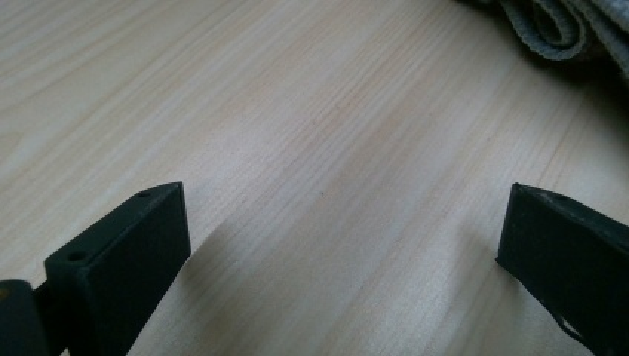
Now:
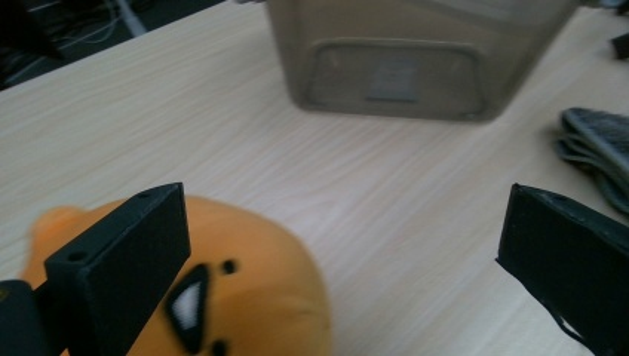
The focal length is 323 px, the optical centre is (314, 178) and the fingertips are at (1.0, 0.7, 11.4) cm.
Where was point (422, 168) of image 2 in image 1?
[208, 45]
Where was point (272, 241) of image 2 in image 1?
out of view
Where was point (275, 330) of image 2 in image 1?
out of view
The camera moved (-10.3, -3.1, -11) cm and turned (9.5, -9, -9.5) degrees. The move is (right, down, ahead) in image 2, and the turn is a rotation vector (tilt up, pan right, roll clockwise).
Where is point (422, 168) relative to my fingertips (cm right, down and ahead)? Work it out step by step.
In image 1: (208, 45)
Lens distortion: small
With the camera's turn undone = (208, 45) rotated by (-9.5, 9, 9.5) degrees = (283, 97)
Parallax in x = 283 − 422 = -139 px
Pixels from centre = 283 − 314 = -31 px
Depth = (focal length × move right − pixels from centre × move ahead) / parallax = (323 × (-10.3) − (-31) × (-11)) / (-139) = (-3326.9 − 341) / (-139) = -3667.9 / (-139) = 26.4 cm
Right of the camera = (x − centre x) × depth / focal length = (422 − 314) × 26.4 / 323 = 8.8 cm
Down from the camera = (y − centre y) × depth / focal length = (168 − 178) × 26.4 / 323 = -0.8 cm
Offset = (right, down, depth) − fingertips = (8.8, -0.8, 26.4) − (1.0, 0.7, 11.4) = (7.8, -1.5, 15.0) cm
Would the fingertips close on that exact spot? no
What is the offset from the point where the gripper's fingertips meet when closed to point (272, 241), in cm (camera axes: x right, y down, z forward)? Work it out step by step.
In image 1: out of view, so can't triangulate
Depth by eye ≈ 13.3 cm
Right of the camera = (x − centre x) × depth / focal length = (272 − 314) × 13.3 / 323 = -1.7 cm
Down from the camera = (y − centre y) × depth / focal length = (241 − 178) × 13.3 / 323 = 2.6 cm
Offset = (right, down, depth) − fingertips = (-1.7, 2.6, 13.3) − (1.0, 0.7, 11.4) = (-2.7, 1.9, 1.9) cm
Would the fingertips close on that exact spot? no
